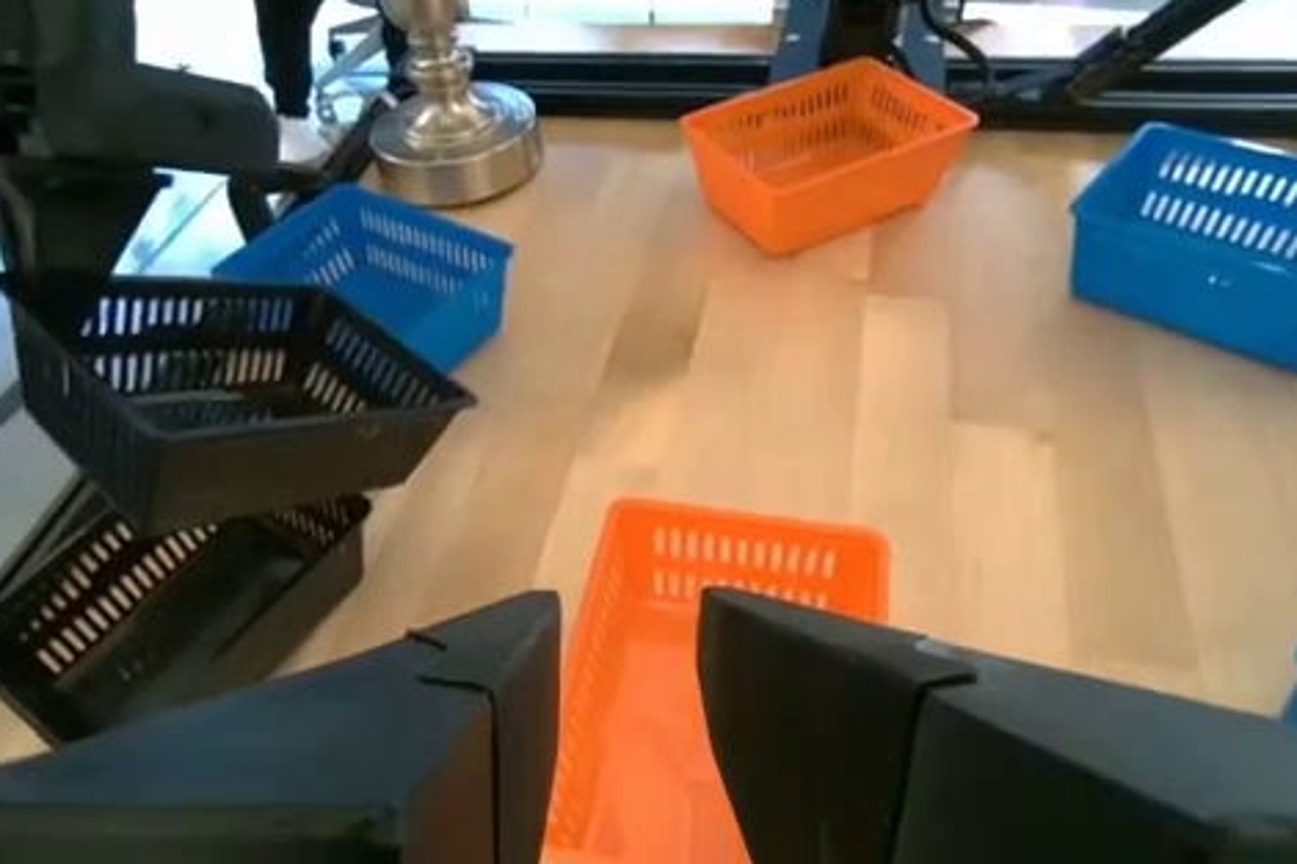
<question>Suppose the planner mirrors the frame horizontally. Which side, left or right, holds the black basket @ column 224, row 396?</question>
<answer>Right.</answer>
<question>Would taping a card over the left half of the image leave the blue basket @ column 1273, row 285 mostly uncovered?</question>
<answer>Yes.</answer>
